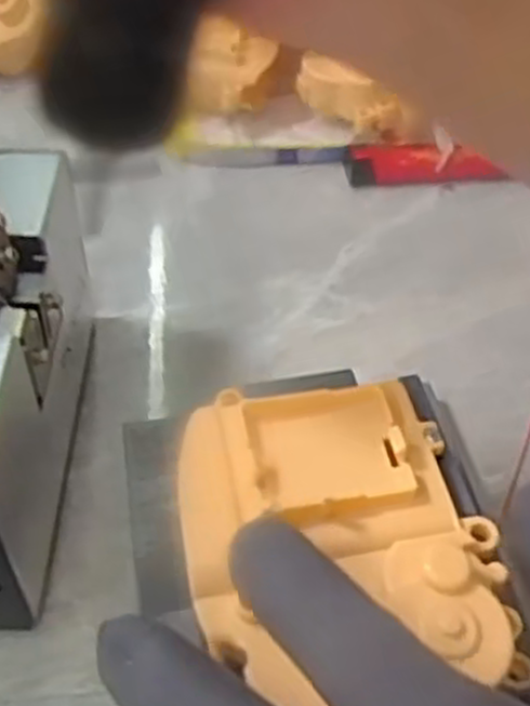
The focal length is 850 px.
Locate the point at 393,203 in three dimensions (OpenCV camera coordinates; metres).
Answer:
(0.058, -0.067, 0.379)

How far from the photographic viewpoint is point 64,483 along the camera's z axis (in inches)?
11.38

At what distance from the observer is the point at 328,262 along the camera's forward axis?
35.6 centimetres

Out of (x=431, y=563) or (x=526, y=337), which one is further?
(x=526, y=337)

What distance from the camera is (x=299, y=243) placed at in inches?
14.26

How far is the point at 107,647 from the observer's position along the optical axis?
0.190 meters

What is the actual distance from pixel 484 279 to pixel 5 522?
206 mm

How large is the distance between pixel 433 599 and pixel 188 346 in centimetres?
15.4

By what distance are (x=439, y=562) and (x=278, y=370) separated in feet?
0.434

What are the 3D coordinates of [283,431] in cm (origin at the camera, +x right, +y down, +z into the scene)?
(0.5, 2.1, 23.1)

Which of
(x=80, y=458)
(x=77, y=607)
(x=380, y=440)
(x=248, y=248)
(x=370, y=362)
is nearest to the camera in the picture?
(x=380, y=440)

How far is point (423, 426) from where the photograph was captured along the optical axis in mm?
234

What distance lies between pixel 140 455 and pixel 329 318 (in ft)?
0.323

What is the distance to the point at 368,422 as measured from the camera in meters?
0.234

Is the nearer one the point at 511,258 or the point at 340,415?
the point at 340,415

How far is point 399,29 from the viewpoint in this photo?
0.181 metres

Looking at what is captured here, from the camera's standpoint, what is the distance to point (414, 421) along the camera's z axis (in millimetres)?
234

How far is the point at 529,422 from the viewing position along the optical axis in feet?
1.004

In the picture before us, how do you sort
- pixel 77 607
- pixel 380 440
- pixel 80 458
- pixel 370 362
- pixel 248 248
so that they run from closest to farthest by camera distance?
pixel 380 440, pixel 77 607, pixel 80 458, pixel 370 362, pixel 248 248

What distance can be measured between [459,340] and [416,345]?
1.7 centimetres

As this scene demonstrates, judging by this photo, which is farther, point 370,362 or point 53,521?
point 370,362

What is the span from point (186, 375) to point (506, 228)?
0.513 ft

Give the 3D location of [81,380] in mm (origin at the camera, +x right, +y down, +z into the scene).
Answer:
(-68, 10, 314)
